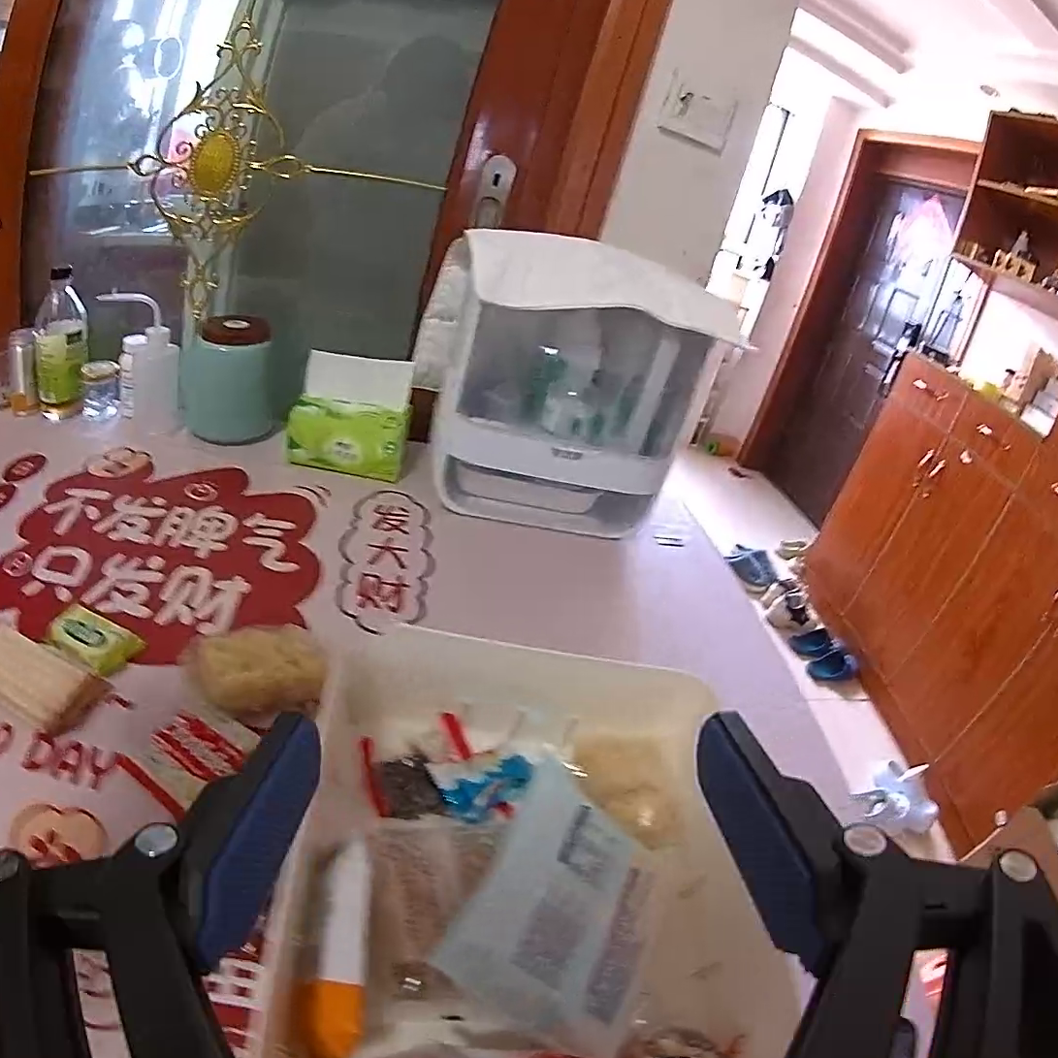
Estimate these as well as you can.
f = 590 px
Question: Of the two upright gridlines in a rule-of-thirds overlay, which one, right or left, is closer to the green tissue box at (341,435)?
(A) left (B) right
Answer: A

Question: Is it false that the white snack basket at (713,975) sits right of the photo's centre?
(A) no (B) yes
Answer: A

